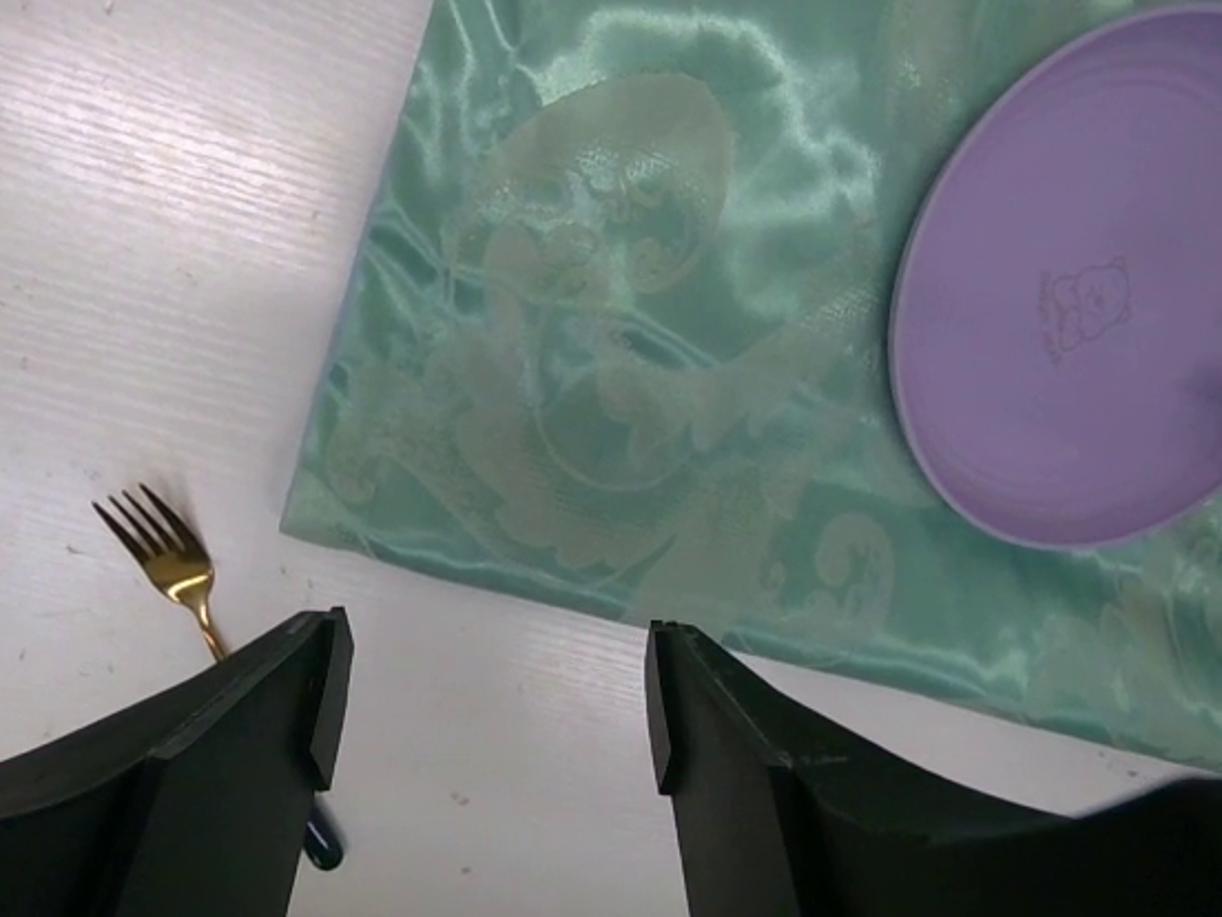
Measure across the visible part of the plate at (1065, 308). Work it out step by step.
True size ~ 19.1 cm
Edge pixels: (1062, 49), (1062, 548)
Size in the image = 548 - 49 = 499 px
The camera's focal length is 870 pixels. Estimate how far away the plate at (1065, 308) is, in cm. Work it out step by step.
Distance from the camera = focal length * true size / size in the image = 870 * 19.1 / 499 = 33.3 cm
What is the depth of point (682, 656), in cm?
12.7
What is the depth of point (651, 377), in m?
0.328
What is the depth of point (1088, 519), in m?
0.372
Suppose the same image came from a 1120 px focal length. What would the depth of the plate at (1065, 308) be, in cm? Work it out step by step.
Distance from the camera = focal length * true size / size in the image = 1120 * 19.1 / 499 = 42.9 cm
